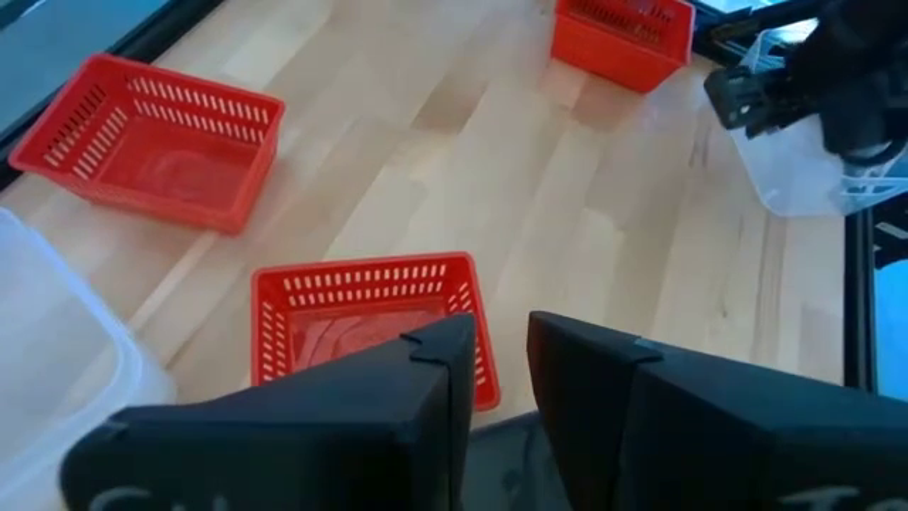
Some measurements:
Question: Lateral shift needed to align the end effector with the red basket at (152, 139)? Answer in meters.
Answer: 0.275 meters left, approximately.

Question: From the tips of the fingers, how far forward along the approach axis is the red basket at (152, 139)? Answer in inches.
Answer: I'd say 12.1 inches.

